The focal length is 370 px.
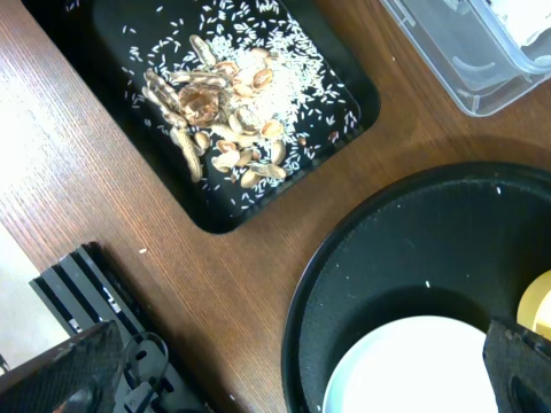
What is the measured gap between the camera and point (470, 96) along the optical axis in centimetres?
33.1

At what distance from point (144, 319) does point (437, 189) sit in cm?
30.2

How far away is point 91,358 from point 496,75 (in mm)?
374

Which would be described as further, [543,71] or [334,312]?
[334,312]

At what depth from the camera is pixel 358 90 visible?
339 mm

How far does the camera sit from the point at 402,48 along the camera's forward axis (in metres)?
0.34

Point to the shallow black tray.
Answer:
(124,36)

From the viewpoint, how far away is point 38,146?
367mm

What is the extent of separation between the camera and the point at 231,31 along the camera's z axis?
34.6 centimetres

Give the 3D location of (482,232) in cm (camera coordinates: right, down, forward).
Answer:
(19.7, 2.5, 33.8)

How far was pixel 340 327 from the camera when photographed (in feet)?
1.16

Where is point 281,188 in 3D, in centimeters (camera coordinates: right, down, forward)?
(0.7, -1.7, 35.0)

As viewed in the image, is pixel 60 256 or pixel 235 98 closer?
pixel 235 98

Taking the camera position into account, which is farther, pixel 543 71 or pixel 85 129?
pixel 85 129

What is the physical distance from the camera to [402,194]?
0.34 metres

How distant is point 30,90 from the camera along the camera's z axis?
1.196ft

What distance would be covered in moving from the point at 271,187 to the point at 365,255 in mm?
109

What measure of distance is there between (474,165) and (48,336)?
1389 millimetres
